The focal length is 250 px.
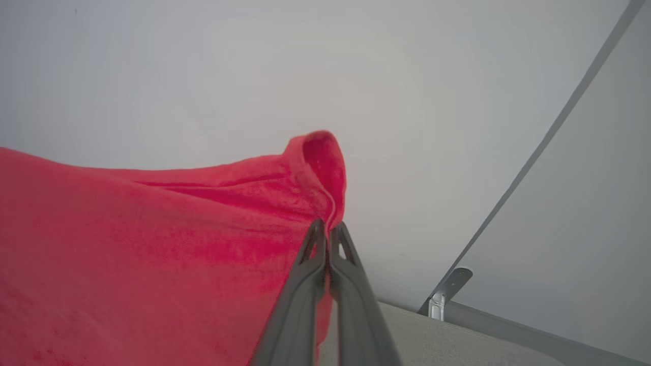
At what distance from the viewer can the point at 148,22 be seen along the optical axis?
1.117ft

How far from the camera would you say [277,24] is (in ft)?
1.03

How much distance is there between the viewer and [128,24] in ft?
1.14

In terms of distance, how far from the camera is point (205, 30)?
33.3 cm

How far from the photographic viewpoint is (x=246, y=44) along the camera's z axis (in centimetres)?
33.5

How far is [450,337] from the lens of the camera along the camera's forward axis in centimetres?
37.8
